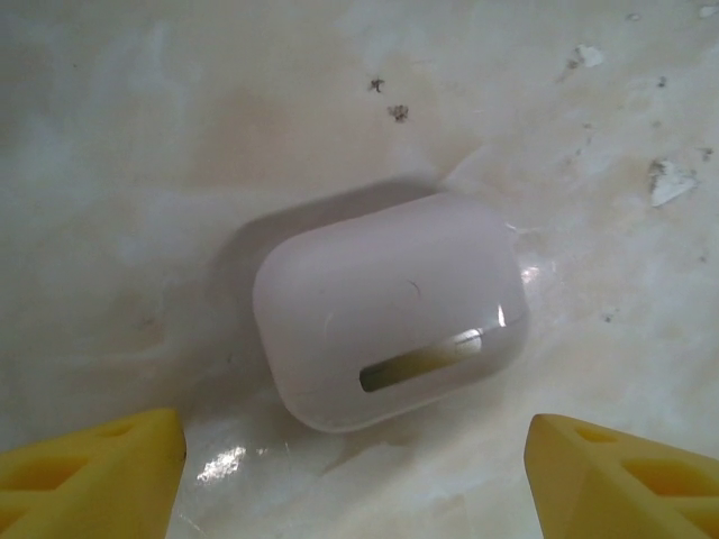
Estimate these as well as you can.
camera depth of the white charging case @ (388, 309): 8.9 cm
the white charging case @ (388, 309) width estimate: 5.8 cm
